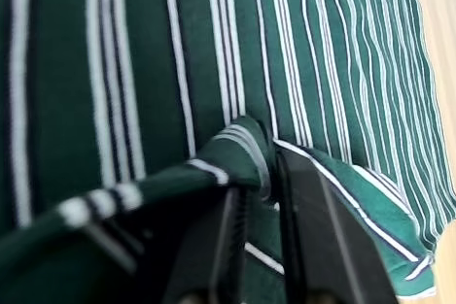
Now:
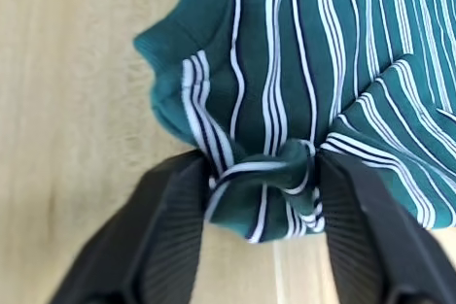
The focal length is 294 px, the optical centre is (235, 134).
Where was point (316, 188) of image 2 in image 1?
on the gripper
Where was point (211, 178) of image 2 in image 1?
moved
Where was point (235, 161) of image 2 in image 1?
moved
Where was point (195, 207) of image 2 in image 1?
on the gripper
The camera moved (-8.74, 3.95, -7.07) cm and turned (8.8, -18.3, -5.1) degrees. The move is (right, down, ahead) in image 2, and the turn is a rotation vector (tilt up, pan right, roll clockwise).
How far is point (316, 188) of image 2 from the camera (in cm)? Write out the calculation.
Same point in image 1: it moves with the camera, so can't triangulate
Estimated depth ≈ 9.3 cm
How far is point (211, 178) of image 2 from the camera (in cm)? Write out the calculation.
Same point in image 1: it moved, so can't triangulate
Estimated depth ≈ 8.7 cm
